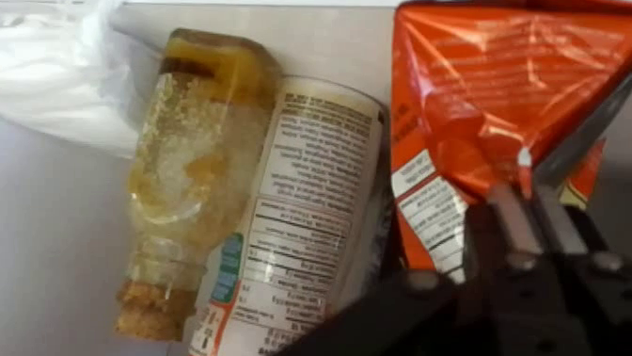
What distance is the knotted white plastic bag seen at 47,76 from the camera at?
A) 1.326 metres
B) 0.294 metres
C) 2.818 metres
D) 0.624 metres

B)

Find the depth of the orange packet seen at 513,89.
A) 0.047 metres
B) 0.086 metres
C) 0.157 metres

C)

Find the distance between the printed nutrition label seen at 306,192 and the camera.
A) 0.190 metres
B) 0.301 metres
C) 0.120 metres
D) 0.476 metres

B)

So how far away from us is the point at 496,327 in this picture?
A) 0.066 metres
B) 0.103 metres

B)

Which one's further back, the point at 159,27 or the point at 27,331?
A) the point at 27,331
B) the point at 159,27

A)

What's the depth to the point at 189,324?
A) 0.200 metres
B) 0.651 metres
C) 0.439 metres
D) 0.296 metres

C)

